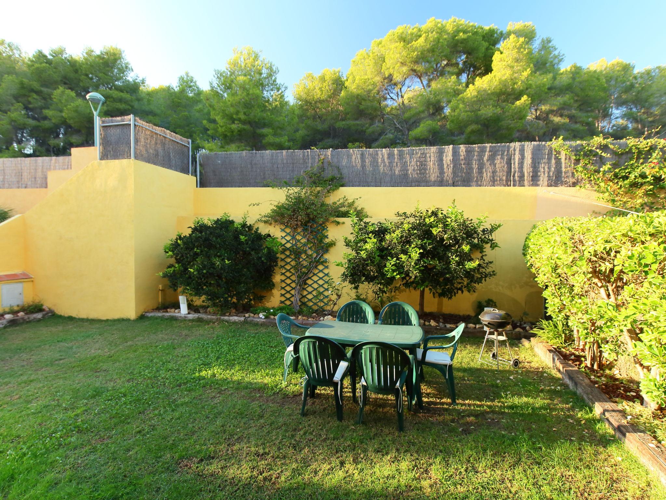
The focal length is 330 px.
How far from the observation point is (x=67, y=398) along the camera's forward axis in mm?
3018

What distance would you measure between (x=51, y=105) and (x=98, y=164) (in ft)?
29.4

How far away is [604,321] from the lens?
9.36 feet

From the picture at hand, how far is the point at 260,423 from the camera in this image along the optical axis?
2643 millimetres

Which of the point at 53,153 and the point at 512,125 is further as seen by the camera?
the point at 53,153

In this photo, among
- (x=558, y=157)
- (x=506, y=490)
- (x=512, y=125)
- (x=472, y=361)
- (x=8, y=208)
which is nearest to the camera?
(x=506, y=490)

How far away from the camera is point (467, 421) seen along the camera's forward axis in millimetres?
2715

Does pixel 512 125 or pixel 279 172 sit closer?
pixel 279 172

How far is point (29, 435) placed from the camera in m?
2.44

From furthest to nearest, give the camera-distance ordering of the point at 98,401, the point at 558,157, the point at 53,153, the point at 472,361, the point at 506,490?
the point at 53,153
the point at 558,157
the point at 472,361
the point at 98,401
the point at 506,490

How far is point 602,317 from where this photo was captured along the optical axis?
2877mm

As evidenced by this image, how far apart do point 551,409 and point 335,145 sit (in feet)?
37.7

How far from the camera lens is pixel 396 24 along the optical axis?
1261 centimetres

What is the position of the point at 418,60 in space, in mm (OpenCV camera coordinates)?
(3203, -7119, 12469)

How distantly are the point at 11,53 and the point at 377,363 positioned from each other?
57.6ft

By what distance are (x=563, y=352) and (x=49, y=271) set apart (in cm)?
838

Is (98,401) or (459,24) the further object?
(459,24)

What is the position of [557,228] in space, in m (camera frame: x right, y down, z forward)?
(2.53, -0.25, 3.74)

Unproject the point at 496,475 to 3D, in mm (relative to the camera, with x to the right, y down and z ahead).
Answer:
(1022, 1403, 2074)

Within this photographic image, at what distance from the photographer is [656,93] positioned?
39.0ft

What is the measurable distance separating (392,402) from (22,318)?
21.0 ft

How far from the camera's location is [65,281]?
609 centimetres

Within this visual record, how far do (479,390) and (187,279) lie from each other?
469 centimetres
